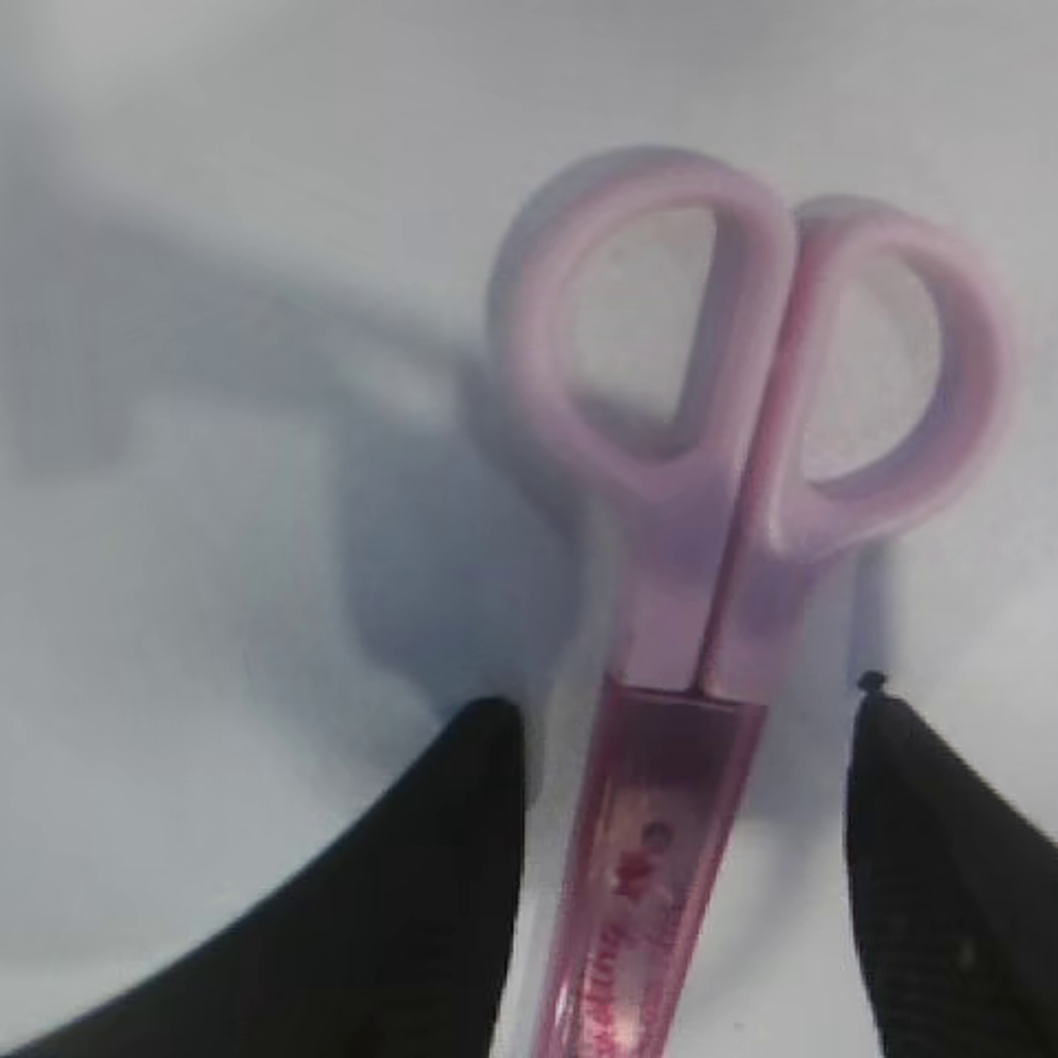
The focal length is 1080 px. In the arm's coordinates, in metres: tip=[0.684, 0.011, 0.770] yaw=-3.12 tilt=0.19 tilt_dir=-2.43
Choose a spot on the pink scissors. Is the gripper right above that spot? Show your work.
Pink scissors: at (735, 534)
Where the gripper would land: (684, 775)
Gap right in the picture ≈ 0.006 m
Gap up in the picture ≈ 0.027 m
Picture right, in the arm's axes = (cos(yaw), sin(yaw)) = (cos(-3.12), sin(-3.12)) = (-1.000, -0.022)
Picture up, in the arm's axes = (-sin(yaw), cos(yaw)) = (0.022, -1.000)
Move = gap right · picture right + gap up · picture up = 0.006 · (-1.000, -0.022) + 0.027 · (0.022, -1.000) = (-0.005, -0.027) m
Target = tip + move = (0.684, 0.011) + (-0.005, -0.027) = (0.679, -0.016) m
Length of the move = √((-0.005)² + (-0.027)²) = 0.027 m
Lined up (within 0.02 m)? 0.027 ≥ 0.02, so no
